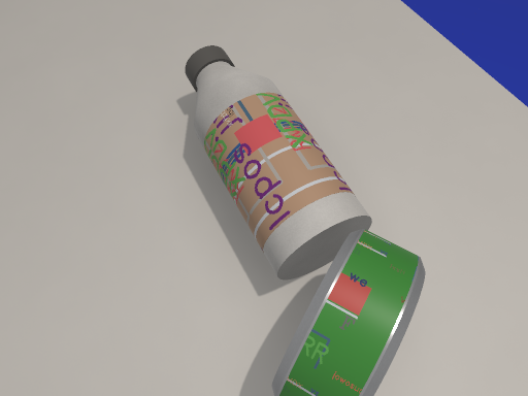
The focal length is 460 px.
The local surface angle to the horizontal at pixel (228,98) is 17°.
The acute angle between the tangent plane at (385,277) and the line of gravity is 74°.
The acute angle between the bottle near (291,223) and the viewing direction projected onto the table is 28°.
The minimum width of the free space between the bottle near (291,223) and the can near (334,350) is 0.5 cm.
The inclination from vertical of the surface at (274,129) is 83°.
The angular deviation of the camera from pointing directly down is 29°.
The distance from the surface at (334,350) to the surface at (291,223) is 7.0 cm.
